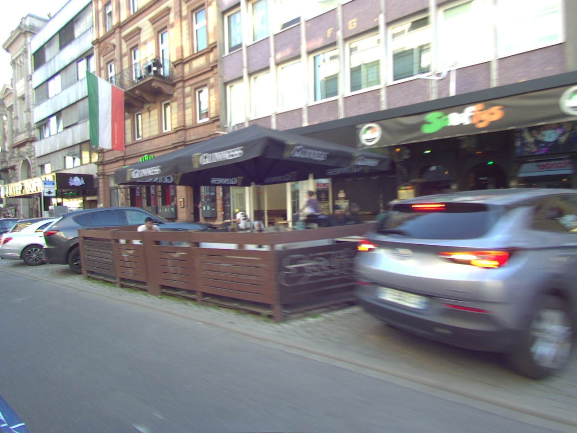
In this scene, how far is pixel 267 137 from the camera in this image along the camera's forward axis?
456cm

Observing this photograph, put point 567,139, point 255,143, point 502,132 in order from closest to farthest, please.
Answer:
point 255,143, point 567,139, point 502,132

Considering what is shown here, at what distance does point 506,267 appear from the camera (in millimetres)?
2861

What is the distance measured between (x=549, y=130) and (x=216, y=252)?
809cm

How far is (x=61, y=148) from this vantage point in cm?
2712

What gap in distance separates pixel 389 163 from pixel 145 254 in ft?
18.6

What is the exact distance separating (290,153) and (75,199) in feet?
103

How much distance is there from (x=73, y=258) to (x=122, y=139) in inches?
441

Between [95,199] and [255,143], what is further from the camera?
[95,199]

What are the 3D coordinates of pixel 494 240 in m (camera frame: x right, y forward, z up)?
(1.64, 2.94, -0.18)

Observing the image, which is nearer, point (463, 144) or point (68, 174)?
point (463, 144)

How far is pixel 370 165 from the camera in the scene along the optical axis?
7.20 meters

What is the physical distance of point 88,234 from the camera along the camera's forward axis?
7964mm

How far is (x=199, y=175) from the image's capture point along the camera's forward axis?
8.54 metres

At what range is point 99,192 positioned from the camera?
76.0ft

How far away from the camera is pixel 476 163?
9989 millimetres

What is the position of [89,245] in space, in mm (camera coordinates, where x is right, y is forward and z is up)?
(-4446, 7857, -634)

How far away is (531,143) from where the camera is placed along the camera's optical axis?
28.5 feet

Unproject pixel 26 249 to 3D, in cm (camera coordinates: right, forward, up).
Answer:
(-826, 1102, -102)

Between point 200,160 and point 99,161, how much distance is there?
830 inches

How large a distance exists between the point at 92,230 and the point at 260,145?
6030mm

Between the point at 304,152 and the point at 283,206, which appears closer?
the point at 304,152

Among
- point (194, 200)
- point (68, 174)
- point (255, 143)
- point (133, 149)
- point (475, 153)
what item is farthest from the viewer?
point (68, 174)
